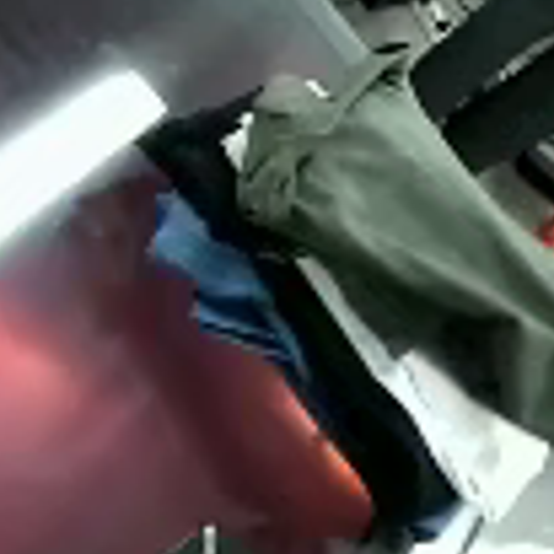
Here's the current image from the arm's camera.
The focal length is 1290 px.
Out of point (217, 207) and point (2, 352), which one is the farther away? Point (217, 207).
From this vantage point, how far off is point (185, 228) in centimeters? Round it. 90 centimetres.
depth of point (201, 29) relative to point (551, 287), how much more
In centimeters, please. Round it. 16 centimetres.
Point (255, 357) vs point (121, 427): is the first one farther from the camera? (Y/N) Y.
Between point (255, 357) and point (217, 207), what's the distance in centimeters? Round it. 11 centimetres.
